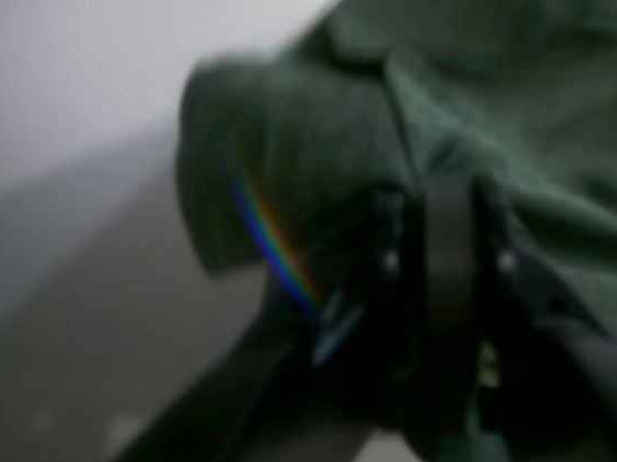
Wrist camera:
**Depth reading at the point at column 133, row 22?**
About 9.9 inches.

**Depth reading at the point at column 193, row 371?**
About 9.5 inches.

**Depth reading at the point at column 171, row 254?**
About 9.7 inches.

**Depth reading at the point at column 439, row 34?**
About 9.3 inches.

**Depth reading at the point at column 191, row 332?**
About 9.6 inches.

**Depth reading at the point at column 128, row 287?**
About 9.6 inches.

